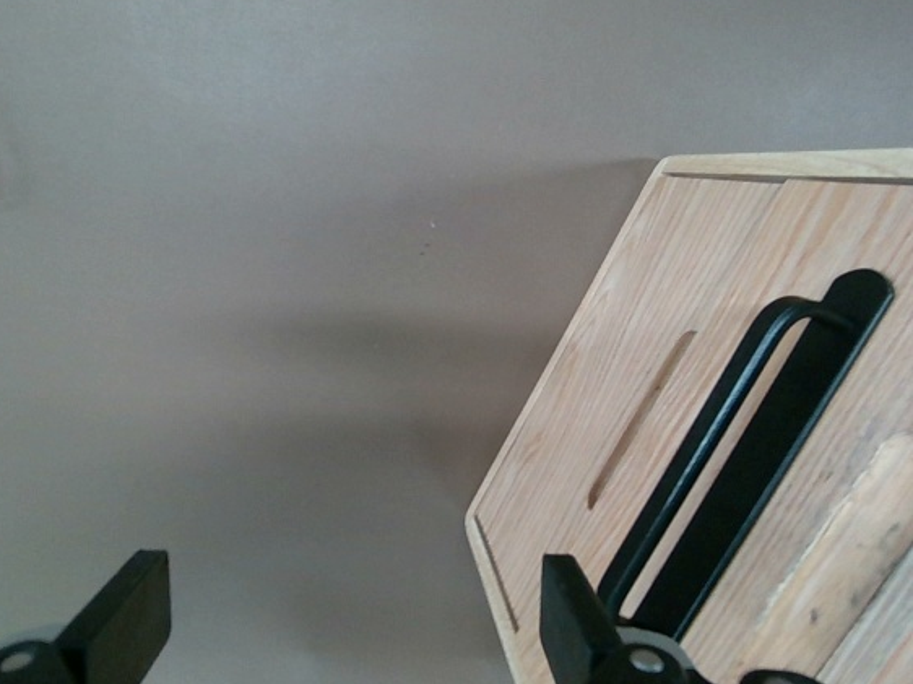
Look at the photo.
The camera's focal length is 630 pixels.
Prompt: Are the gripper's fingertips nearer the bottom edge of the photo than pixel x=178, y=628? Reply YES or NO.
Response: NO

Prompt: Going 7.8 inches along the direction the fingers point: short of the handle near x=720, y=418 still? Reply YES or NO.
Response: NO

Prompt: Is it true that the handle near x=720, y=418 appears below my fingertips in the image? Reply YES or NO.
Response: NO

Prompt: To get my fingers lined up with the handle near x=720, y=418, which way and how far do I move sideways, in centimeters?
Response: 14.1 centimeters right

